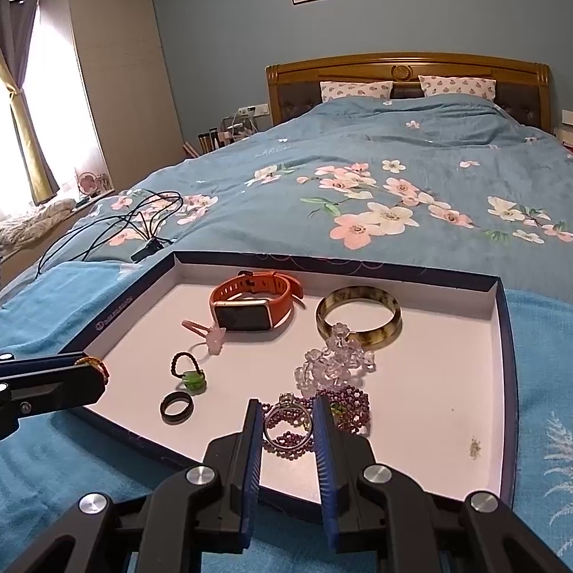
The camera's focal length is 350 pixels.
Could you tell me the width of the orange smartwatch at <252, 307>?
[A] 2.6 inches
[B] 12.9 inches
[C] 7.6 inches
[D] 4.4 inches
[A] 2.6 inches
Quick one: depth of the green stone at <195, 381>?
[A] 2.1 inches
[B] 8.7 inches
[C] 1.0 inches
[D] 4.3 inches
[B] 8.7 inches
